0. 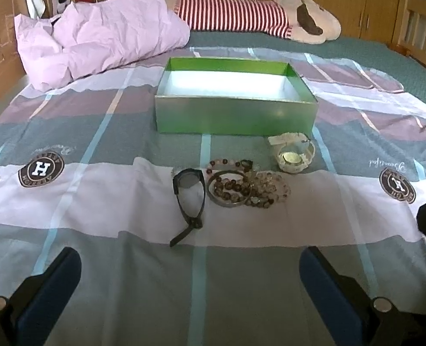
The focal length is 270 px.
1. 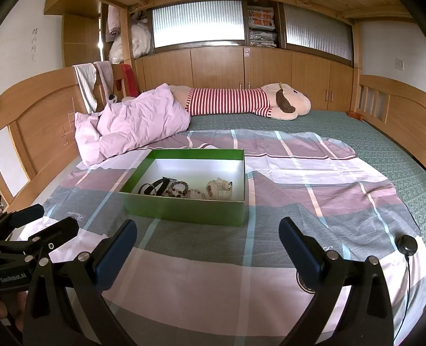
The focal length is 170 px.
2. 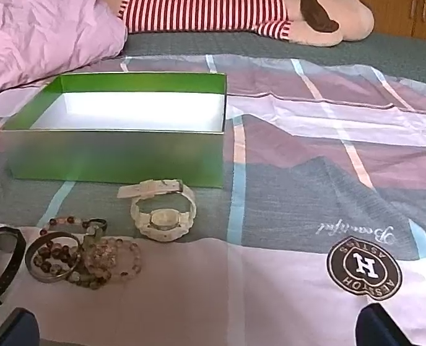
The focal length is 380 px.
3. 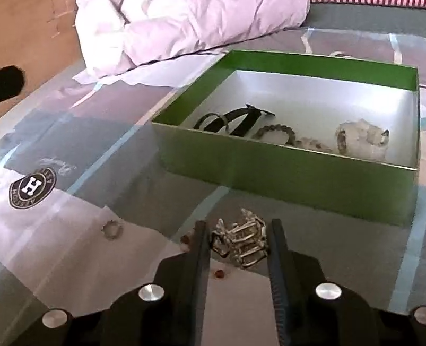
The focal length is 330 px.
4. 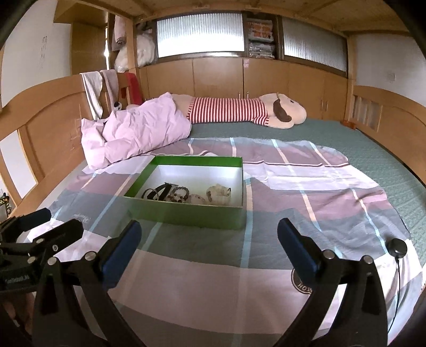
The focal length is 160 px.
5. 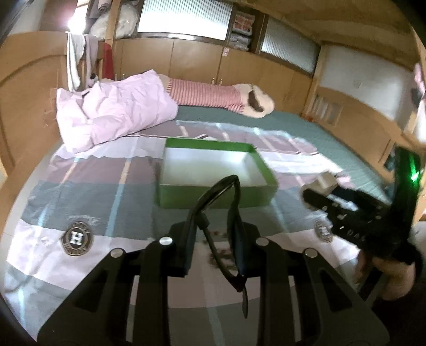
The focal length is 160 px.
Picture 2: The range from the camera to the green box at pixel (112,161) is 43 cm.
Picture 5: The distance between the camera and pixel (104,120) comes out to 46 cm.
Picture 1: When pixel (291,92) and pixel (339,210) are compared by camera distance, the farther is pixel (291,92).
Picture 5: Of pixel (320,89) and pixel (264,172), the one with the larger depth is pixel (320,89).
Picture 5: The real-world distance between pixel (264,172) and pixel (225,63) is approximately 107 cm.
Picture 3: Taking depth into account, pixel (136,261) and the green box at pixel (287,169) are 17 cm apart.
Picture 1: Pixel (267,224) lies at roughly 34 cm from the camera.
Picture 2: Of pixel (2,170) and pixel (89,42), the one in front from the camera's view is pixel (2,170).
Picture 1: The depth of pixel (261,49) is 97 cm.
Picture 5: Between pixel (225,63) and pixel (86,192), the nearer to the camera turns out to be pixel (86,192).
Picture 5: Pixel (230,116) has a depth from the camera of 97 cm.
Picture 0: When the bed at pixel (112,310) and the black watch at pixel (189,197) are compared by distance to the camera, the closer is the bed.
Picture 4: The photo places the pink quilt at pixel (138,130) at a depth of 66 cm.
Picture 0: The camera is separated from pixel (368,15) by 124 cm.
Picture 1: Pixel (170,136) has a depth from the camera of 76 cm.
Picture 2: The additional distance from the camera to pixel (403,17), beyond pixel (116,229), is 98 cm.
